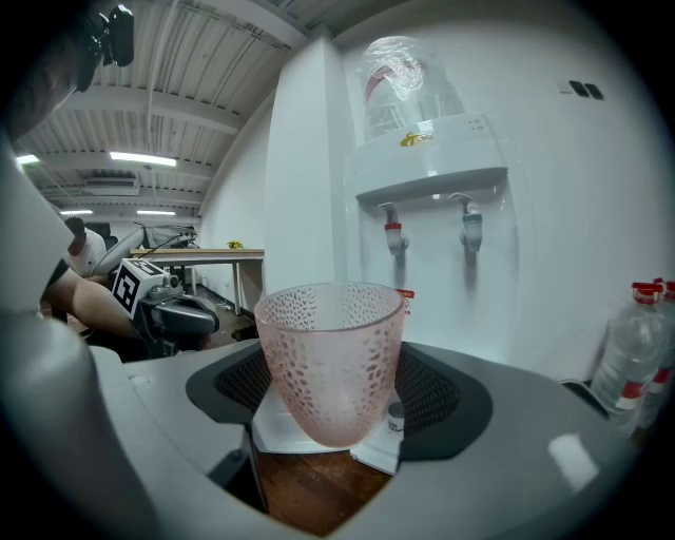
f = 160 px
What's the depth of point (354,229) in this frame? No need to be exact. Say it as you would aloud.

twenty-nine centimetres

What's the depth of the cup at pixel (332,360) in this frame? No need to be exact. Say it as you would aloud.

five centimetres

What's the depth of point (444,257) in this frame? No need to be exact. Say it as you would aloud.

twenty-three centimetres

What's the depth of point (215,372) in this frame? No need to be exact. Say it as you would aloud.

five centimetres

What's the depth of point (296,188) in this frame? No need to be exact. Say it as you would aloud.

seventy centimetres

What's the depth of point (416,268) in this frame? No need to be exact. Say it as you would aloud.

twenty-six centimetres

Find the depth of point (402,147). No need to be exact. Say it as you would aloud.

twenty-two centimetres

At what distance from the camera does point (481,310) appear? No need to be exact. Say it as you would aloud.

nineteen centimetres

